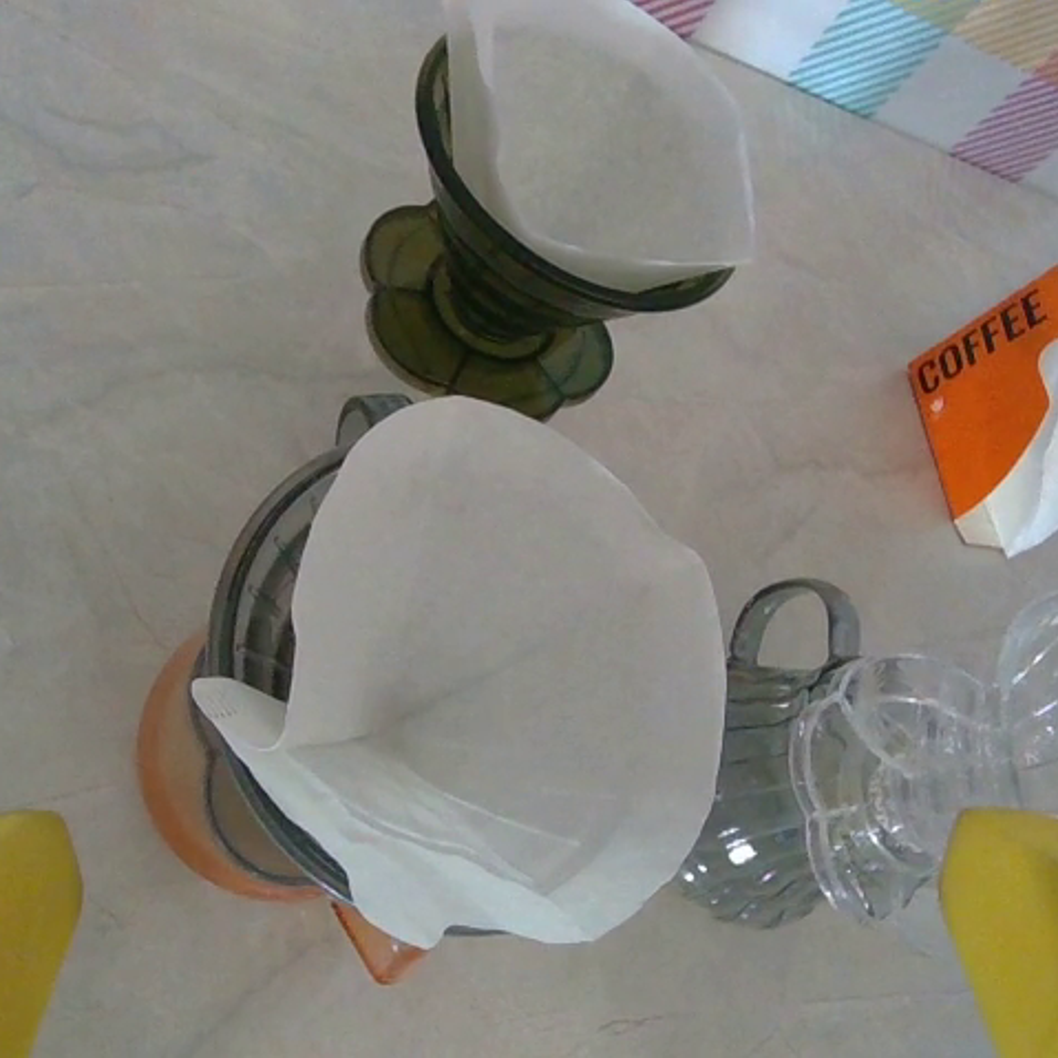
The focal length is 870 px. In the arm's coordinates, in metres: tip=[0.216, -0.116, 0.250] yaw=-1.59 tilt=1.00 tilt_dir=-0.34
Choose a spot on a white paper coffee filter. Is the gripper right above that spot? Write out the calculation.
White paper coffee filter: at (498, 749)
Where the gripper would land: (368, 894)
Error right in the picture ≈ 0.046 m
Error up in the picture ≈ 0.037 m
Picture right, in the arm's axes = (cos(yaw), sin(yaw)) = (cos(-1.59), sin(-1.59)) = (-0.019, -1.000)
Picture up, in the arm's axes = (-sin(yaw), cos(yaw)) = (1.000, -0.019)
Move = error right × picture right + error up × picture up = 0.046 × (-0.019, -1.000) + 0.037 × (1.000, -0.019) = (0.036, -0.047) m
Goal = tip + move = (0.216, -0.116) + (0.036, -0.047) = (0.252, -0.163) m
Length of the move = √(0.036² + (-0.047)²) = 0.059 m
Lined up (within 0.02 m)? 0.059 ≥ 0.02, so no
